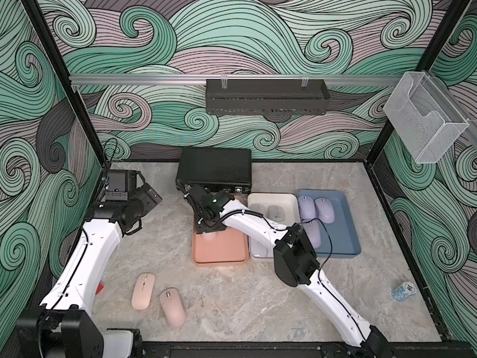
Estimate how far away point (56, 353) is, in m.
0.42
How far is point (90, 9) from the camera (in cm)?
82.3
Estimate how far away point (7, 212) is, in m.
0.73
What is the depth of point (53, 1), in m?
0.80
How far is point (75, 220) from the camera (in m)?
1.06
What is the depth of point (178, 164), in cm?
115.9
